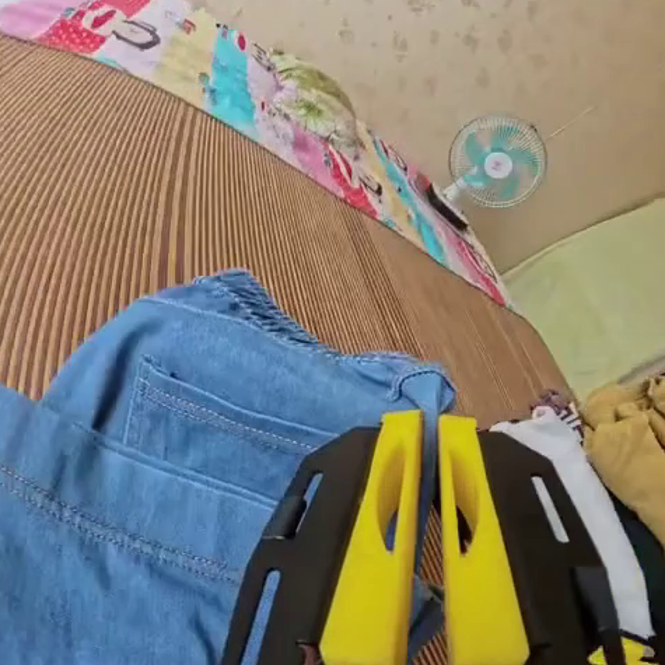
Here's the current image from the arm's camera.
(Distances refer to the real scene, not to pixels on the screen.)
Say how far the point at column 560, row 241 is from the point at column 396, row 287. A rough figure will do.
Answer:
1.82 metres
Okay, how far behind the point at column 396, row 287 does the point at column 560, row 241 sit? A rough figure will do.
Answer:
1.31 metres
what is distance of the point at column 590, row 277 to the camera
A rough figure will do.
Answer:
1.88 metres
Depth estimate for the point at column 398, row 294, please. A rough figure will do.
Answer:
0.70 metres
